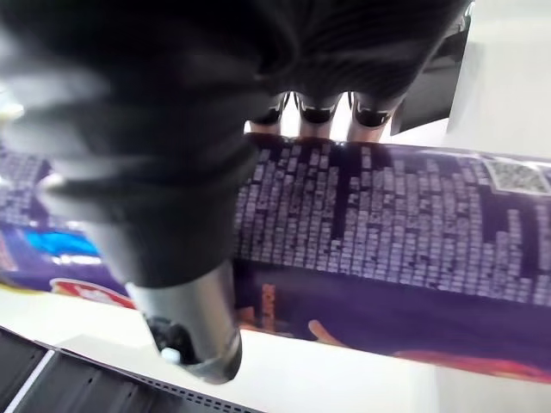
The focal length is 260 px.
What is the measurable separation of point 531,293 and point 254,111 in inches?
3.75

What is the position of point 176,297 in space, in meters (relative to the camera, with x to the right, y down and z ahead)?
(-0.024, 0.021, 0.068)

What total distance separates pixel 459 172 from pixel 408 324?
5.6 cm

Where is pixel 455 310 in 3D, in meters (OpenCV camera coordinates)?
(0.057, 0.029, 0.079)

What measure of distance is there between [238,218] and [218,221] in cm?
2.6

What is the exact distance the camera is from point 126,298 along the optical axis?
0.349 ft

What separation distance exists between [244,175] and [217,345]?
0.053 metres

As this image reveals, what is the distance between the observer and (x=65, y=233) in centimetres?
9.0

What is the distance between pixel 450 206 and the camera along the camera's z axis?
8.6 centimetres

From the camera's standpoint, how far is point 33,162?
9.3 cm

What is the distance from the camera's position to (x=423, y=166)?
94 millimetres

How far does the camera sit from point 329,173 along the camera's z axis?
9.2 centimetres

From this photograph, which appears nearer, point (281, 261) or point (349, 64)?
point (349, 64)

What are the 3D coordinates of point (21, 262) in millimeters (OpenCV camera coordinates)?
(-92, 17, 97)

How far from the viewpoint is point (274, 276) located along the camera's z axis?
3.42 inches

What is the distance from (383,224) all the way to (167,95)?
0.239ft

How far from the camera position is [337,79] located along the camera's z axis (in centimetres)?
6.8

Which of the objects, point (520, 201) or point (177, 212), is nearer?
point (177, 212)

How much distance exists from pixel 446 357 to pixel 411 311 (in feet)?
0.081

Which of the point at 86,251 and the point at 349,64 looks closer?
the point at 349,64

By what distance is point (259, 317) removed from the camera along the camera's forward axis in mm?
96
